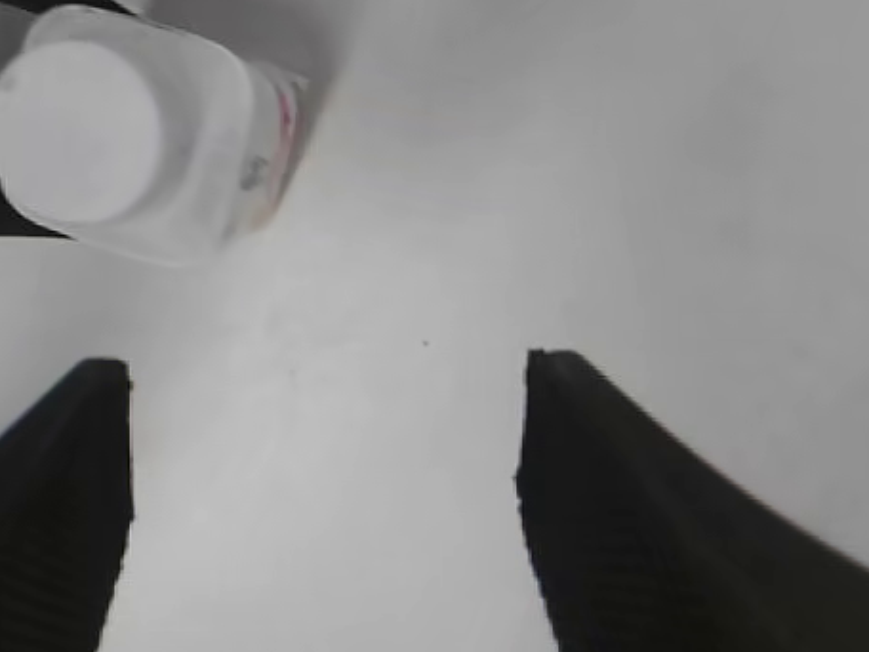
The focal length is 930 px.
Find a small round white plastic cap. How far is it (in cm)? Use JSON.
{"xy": [75, 136], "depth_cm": 19.2}
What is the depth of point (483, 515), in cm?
31.8
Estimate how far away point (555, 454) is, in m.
0.105
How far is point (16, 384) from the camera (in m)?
0.333
